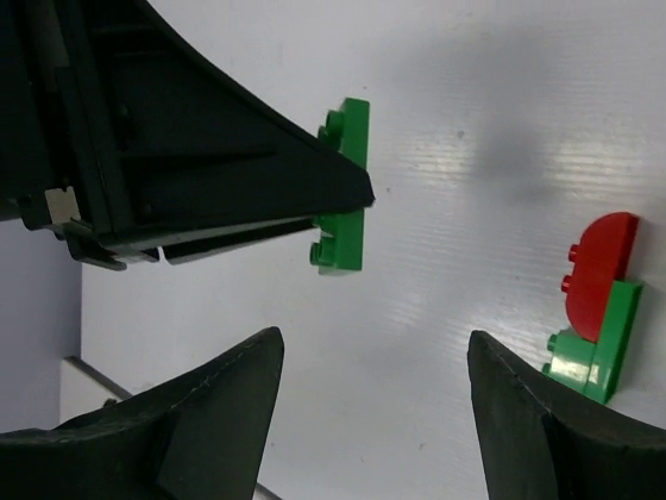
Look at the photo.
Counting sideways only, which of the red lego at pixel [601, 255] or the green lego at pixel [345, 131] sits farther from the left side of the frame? The red lego.
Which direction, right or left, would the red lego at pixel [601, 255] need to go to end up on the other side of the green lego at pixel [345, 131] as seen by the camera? Left.
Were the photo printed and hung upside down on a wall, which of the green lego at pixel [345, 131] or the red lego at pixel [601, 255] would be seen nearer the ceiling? The red lego.
